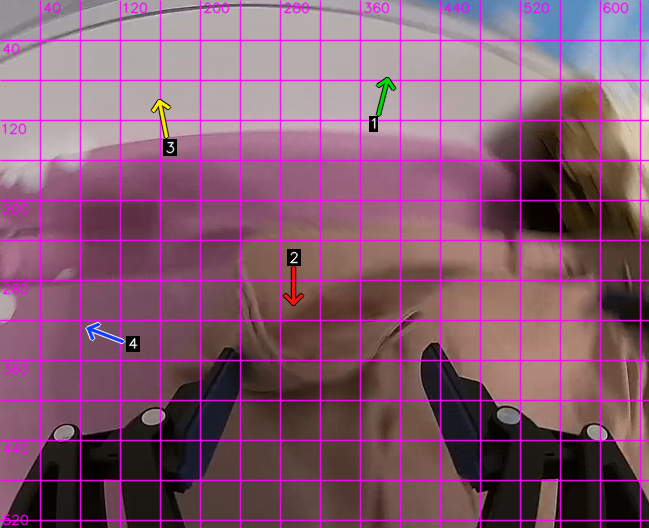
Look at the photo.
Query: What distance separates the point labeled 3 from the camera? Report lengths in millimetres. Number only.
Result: 187
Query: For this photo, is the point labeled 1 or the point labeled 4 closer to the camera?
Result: point labeled 4
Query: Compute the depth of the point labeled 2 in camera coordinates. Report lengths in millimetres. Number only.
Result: 140
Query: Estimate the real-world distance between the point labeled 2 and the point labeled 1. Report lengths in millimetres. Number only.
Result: 179
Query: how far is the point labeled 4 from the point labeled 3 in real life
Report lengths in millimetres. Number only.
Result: 160
